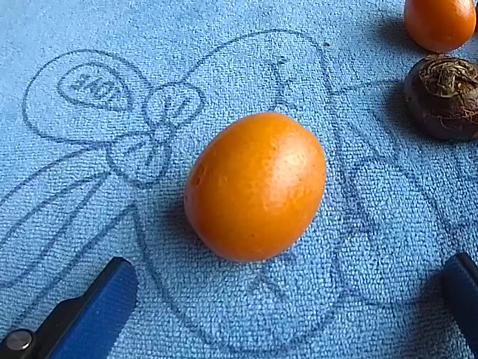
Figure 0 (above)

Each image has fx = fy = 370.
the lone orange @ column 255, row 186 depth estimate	0.091 m
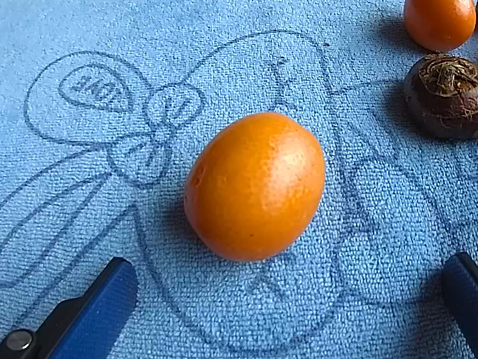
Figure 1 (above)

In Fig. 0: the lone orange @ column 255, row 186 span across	0.035 m
